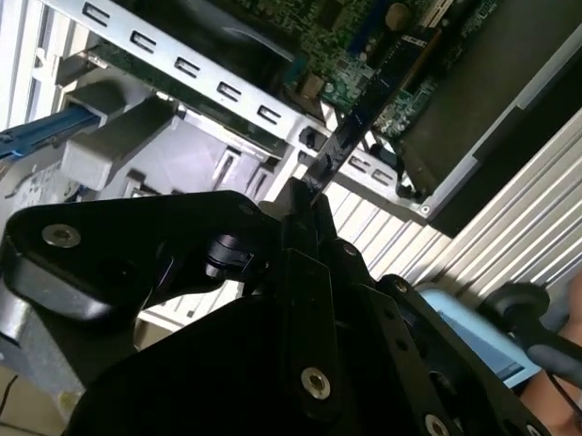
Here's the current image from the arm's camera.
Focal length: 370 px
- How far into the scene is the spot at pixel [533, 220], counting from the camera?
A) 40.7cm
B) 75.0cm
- A
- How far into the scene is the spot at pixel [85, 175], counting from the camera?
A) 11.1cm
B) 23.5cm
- B
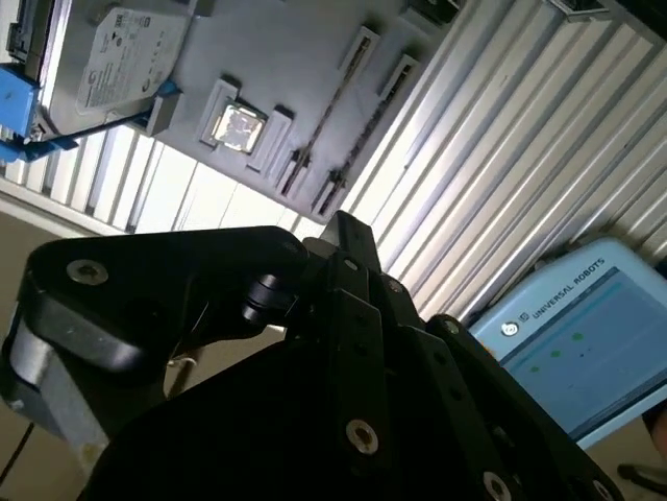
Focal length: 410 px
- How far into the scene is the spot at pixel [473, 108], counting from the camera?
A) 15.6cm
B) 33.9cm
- B
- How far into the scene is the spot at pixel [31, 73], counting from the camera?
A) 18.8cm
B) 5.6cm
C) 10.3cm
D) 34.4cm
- A
